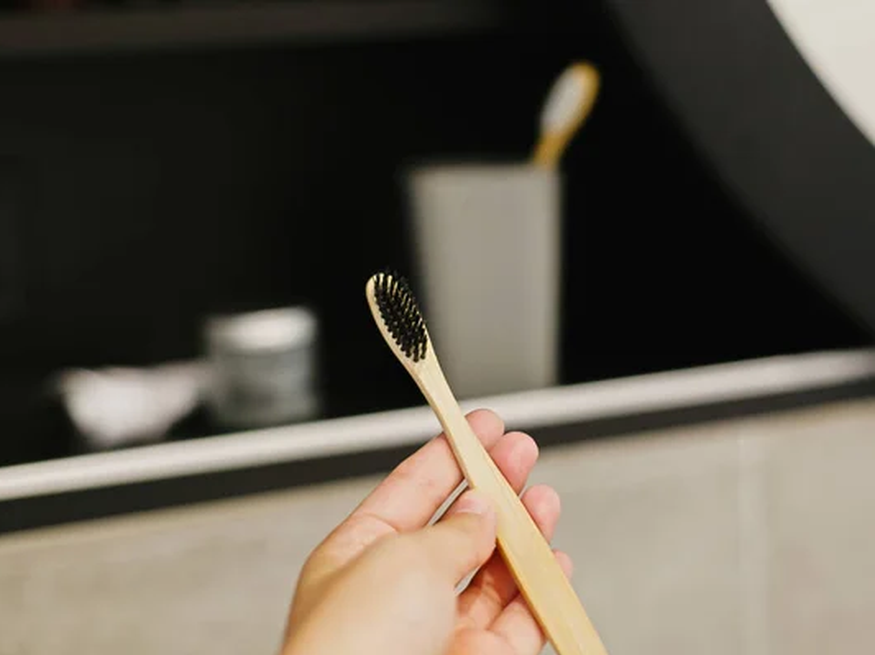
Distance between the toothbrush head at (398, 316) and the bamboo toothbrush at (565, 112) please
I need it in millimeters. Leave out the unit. 216
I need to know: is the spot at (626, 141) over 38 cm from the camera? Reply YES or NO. YES
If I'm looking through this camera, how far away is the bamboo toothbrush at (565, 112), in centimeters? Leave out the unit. 75.5
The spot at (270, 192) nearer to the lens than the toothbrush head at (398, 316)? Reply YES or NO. NO
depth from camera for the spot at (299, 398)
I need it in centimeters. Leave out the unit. 74.2
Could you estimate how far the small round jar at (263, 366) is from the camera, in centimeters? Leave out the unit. 73.5
